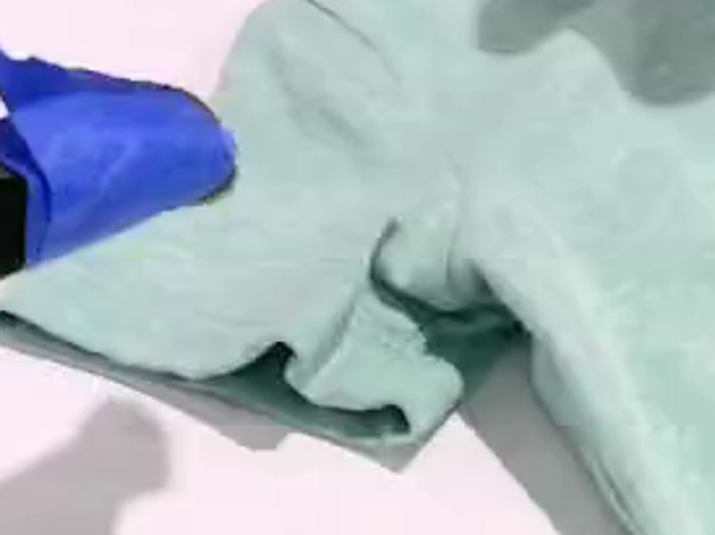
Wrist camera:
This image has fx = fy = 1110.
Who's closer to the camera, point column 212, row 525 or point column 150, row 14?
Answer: point column 212, row 525
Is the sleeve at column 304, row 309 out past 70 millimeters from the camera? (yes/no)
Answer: yes
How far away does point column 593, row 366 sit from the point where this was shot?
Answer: 141 millimeters
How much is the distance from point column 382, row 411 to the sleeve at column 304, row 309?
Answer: 17 millimeters
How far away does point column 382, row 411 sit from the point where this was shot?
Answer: 148 millimeters
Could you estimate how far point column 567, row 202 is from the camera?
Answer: 173 millimeters
